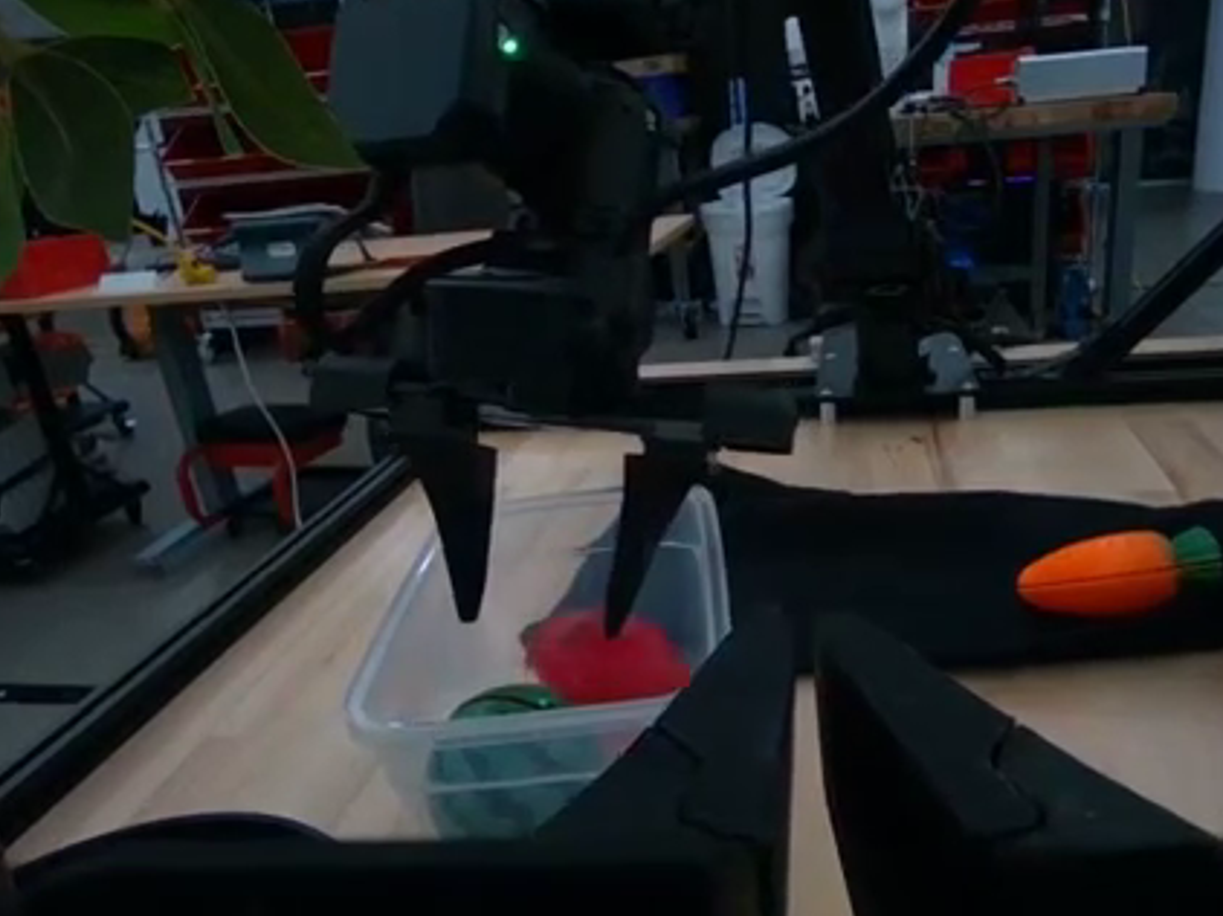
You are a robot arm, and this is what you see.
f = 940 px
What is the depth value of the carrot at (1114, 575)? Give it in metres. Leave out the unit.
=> 0.440
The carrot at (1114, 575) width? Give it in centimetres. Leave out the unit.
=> 3.9
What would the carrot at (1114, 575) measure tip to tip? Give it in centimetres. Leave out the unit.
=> 9.1
